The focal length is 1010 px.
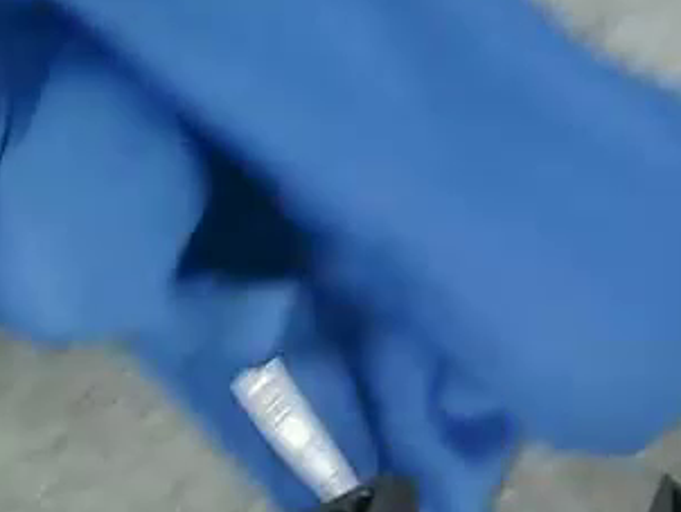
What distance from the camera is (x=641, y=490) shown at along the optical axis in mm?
297

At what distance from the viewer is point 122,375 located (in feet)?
0.922

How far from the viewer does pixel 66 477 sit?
280 millimetres

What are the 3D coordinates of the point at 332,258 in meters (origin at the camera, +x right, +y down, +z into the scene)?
(-0.002, 0.001, 0.279)

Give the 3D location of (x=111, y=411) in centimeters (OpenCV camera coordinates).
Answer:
(-6.0, 4.2, 28.1)

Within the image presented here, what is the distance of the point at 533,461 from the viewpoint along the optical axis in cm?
29.4

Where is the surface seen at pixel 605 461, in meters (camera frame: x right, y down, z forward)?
(0.079, 0.062, 0.296)

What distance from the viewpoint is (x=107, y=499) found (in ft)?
0.921

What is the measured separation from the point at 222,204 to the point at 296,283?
0.092ft

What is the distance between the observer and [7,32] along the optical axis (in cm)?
25.3

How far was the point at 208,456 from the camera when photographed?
0.284 meters

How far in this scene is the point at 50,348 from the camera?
27.9 cm

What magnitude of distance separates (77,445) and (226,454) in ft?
0.125

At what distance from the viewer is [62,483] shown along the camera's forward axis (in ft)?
0.917
